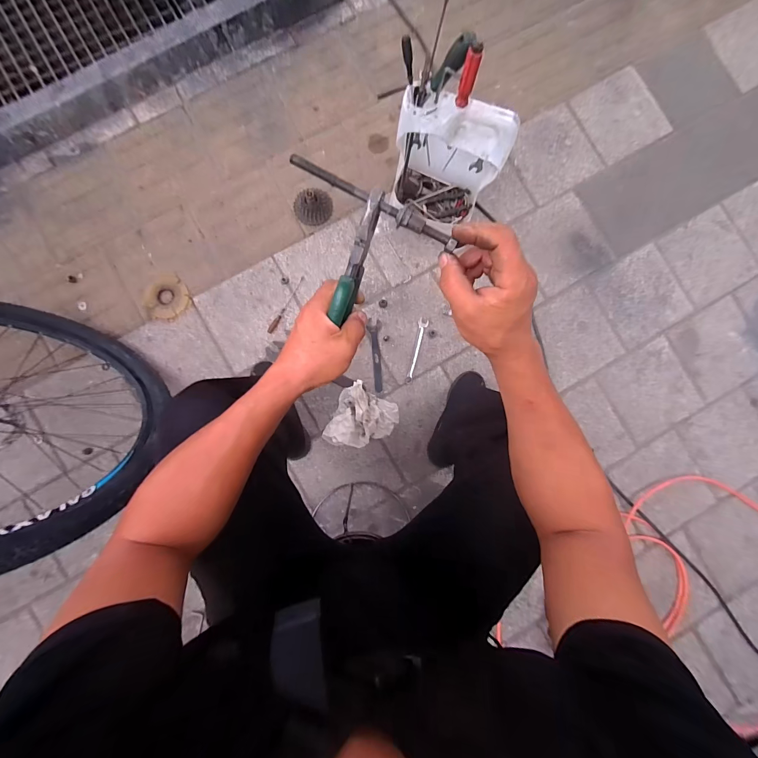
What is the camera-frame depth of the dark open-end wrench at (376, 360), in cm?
93.7
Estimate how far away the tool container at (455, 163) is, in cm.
78.7
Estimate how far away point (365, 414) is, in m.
0.861
